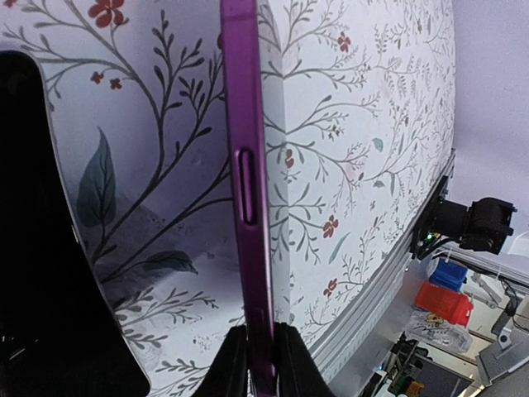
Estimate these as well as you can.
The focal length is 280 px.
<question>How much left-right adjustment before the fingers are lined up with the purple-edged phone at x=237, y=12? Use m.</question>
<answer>Left by 0.006 meters</answer>
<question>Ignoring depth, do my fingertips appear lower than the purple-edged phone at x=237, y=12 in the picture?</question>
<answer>Yes</answer>
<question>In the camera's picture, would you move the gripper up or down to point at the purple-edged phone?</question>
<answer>Up</answer>
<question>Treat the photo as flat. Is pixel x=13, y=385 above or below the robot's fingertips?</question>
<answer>Below</answer>
